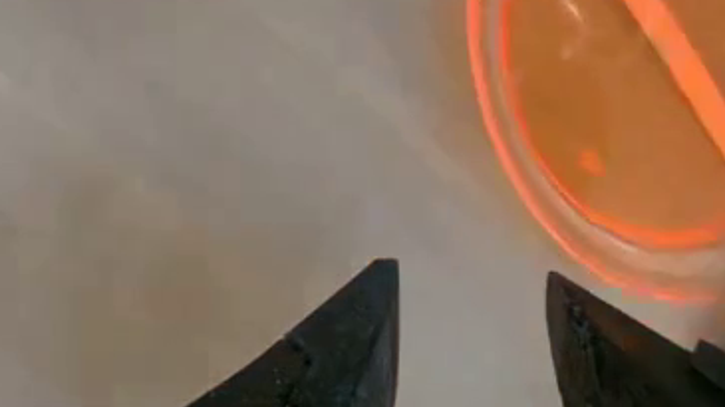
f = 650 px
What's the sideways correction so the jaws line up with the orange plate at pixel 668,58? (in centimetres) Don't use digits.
eight centimetres right
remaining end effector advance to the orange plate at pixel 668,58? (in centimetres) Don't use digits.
twelve centimetres
